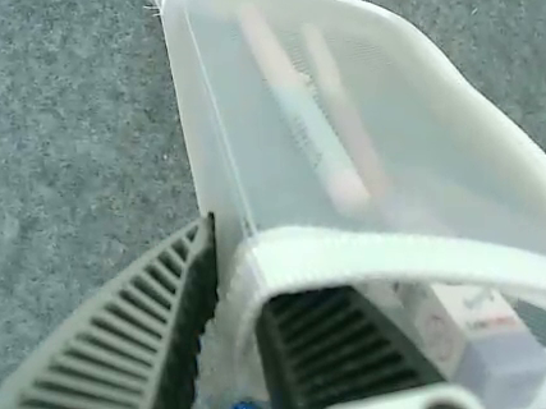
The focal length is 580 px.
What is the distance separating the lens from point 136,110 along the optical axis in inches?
9.88

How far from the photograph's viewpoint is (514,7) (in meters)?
0.299

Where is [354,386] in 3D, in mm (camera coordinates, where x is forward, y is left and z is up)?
(85, -12, -26)

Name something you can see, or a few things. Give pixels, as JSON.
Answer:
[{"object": "translucent white pouch", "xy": [385, 154]}]

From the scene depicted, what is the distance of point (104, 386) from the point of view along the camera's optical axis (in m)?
0.084

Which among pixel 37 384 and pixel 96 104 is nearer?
pixel 37 384

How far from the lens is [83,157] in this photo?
246 mm

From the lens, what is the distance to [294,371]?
9.1 cm

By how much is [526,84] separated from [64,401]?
288 millimetres

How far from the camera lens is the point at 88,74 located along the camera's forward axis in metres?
0.246

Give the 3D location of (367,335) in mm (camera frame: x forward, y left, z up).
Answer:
(93, -15, -21)

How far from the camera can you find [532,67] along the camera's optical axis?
0.991ft

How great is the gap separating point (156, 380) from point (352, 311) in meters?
0.034

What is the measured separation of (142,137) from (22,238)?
0.064m

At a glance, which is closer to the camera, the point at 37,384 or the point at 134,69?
the point at 37,384

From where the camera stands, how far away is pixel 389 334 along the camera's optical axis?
0.301 ft

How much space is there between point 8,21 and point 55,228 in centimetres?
8.8
